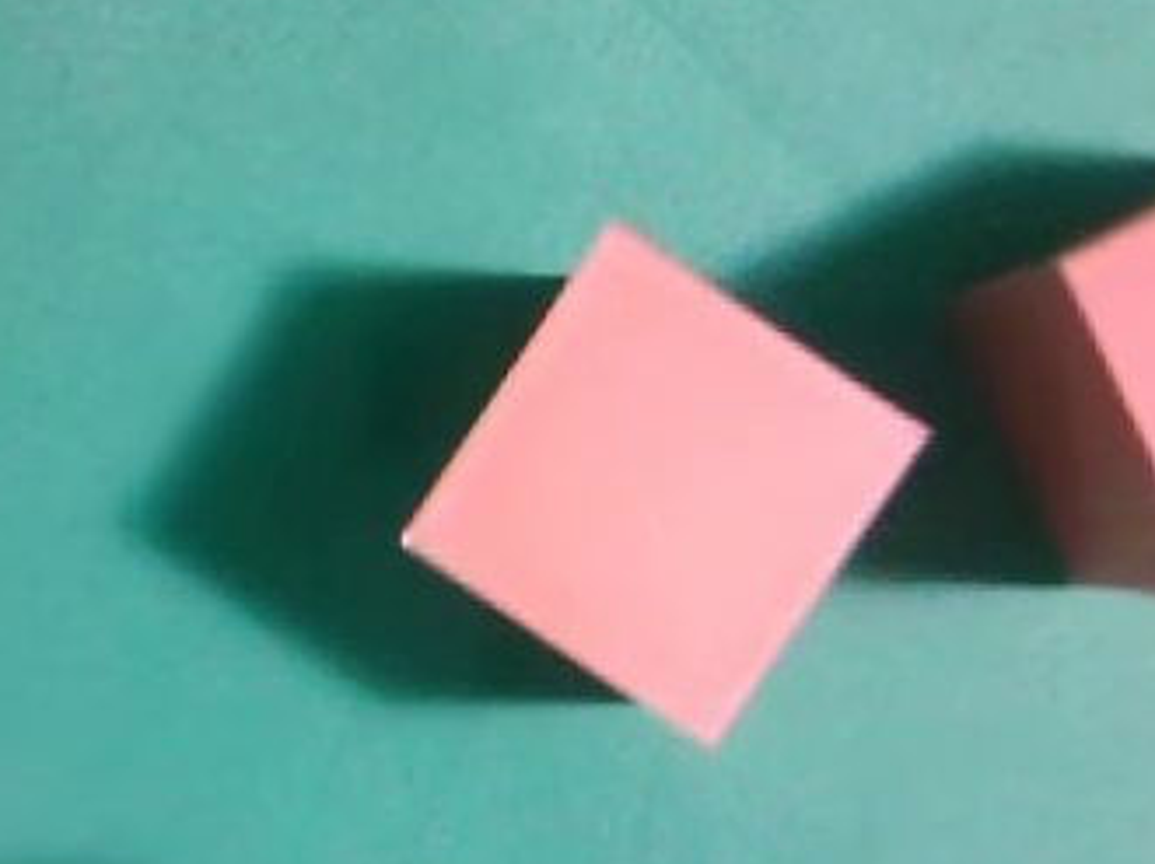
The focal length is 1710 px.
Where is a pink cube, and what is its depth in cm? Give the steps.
Pixel: (663, 487)
Edges: (557, 645), (769, 328)
Apparent span = √((769 − 557)² + (645 − 328)²) = 381 px
Real span ≈ 3.0 cm
Depth = focal length × real span / apparent span = 1710 × 3.0 / 381 = 13.5 cm
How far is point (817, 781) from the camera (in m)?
0.17
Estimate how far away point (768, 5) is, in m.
0.17
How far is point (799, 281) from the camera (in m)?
0.17
